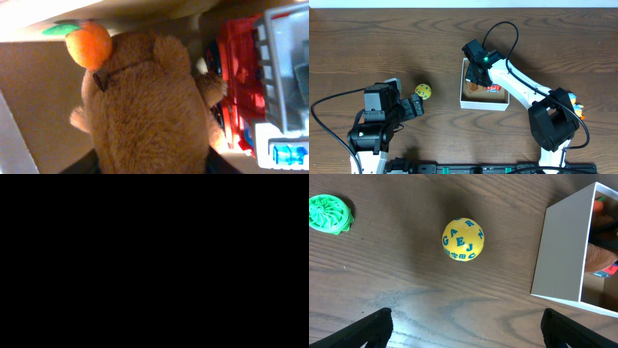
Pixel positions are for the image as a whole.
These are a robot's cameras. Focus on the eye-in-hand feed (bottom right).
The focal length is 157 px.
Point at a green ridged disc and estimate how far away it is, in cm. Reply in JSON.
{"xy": [329, 213], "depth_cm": 21.0}
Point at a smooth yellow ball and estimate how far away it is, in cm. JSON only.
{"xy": [463, 239], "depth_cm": 21.5}
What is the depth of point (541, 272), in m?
0.293
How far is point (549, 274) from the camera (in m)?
0.271
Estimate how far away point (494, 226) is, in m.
0.300
